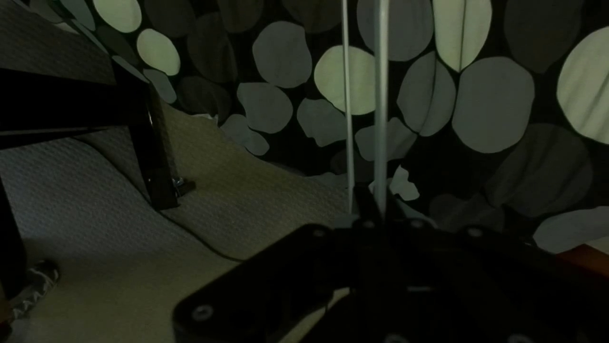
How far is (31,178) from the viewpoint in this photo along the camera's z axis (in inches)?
46.58

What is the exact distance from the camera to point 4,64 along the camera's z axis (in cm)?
109.2

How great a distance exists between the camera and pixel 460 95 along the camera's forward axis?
0.361 meters

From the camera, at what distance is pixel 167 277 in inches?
49.04

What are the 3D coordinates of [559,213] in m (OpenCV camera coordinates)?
(0.287, 0.047, 0.398)

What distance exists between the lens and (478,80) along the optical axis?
354mm

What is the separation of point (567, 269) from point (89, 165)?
1.343 m

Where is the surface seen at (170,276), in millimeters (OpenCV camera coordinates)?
(-488, 368, 1245)

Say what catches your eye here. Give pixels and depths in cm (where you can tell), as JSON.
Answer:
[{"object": "white coat hanger", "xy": [382, 105]}, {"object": "bed", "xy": [492, 105], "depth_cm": 36.1}]

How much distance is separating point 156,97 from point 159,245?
1.668 ft

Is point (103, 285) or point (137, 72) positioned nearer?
point (137, 72)

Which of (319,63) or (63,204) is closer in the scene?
(319,63)

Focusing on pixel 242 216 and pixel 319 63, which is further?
pixel 242 216

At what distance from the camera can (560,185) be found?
381 mm

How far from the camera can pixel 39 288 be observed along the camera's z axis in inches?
46.92

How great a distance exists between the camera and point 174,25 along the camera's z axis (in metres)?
0.392

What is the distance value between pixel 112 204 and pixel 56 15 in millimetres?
872

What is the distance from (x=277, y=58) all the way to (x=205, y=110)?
0.142 metres
